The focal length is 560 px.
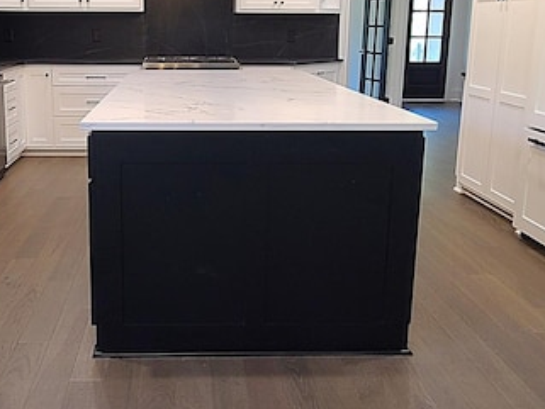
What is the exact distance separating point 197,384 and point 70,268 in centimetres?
115

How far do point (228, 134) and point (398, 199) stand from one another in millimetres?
684

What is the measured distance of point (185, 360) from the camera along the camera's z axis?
223cm

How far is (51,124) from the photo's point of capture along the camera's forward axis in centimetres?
507

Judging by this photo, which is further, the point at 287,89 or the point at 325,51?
the point at 325,51

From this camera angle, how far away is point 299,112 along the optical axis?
2.19 metres

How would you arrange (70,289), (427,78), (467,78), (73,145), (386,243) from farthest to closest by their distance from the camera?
(427,78)
(73,145)
(467,78)
(70,289)
(386,243)

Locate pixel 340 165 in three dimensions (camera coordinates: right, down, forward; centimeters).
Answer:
(24, -15, 214)

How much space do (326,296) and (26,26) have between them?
4.55m

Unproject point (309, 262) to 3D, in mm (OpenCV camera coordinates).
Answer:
(131, 211, 2230)

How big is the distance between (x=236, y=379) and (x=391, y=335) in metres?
0.64

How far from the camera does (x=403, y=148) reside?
85.1 inches

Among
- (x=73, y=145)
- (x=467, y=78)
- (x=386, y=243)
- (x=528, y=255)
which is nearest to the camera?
(x=386, y=243)

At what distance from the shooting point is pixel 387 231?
225 centimetres

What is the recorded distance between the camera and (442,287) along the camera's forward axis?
298cm

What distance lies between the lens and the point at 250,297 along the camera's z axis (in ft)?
7.31

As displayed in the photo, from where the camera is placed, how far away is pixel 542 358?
2.43 meters

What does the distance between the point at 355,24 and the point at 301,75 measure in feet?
17.1

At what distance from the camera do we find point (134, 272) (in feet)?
6.99

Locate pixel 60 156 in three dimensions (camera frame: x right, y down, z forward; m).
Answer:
(-2.03, -0.45, 5.16)

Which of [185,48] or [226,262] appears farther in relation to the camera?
[185,48]

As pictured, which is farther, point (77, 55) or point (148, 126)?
point (77, 55)

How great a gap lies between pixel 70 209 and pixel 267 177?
213 cm
